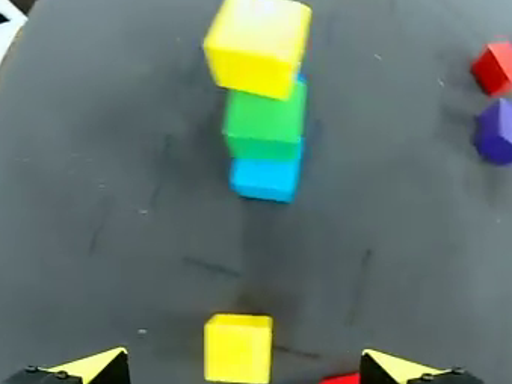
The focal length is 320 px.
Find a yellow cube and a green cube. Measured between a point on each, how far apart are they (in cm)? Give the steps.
Yellow cube: at (256, 35), depth ≈ 9.5 cm
Green cube: at (263, 126), depth ≈ 12.2 cm
Difference in the image plane ≈ 2.6 cm
Depth difference = 12.2 − 9.5 = 2.7 cm
Total distance = √(difference in the image plane² + depth difference²) = √(2.6² + 2.7²) = 3.7 cm
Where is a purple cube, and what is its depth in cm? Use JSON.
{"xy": [505, 126], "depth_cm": 13.8}
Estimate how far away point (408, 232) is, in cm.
17.1
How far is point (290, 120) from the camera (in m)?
0.121
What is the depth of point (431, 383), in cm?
6.6
